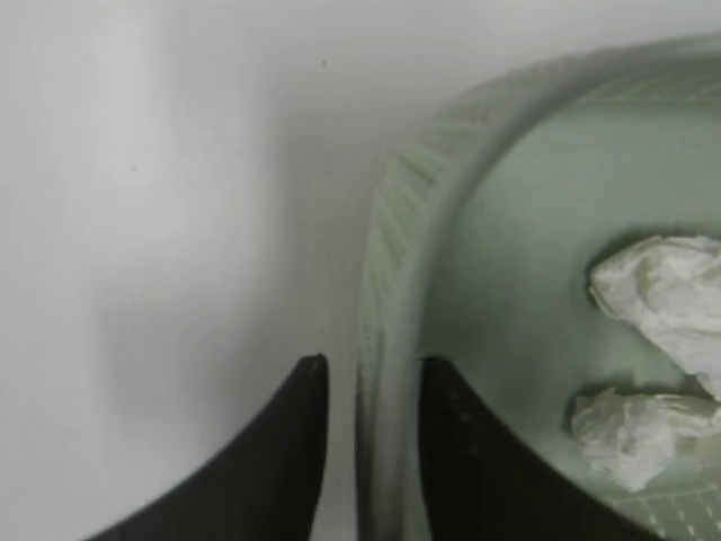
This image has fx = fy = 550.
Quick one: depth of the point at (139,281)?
Maybe 153 mm.
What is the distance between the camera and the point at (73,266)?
That's 151 mm.
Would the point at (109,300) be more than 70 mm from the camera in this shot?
yep
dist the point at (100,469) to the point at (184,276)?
They're about 66 mm apart.
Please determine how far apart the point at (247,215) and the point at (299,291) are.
It's about 26 mm.
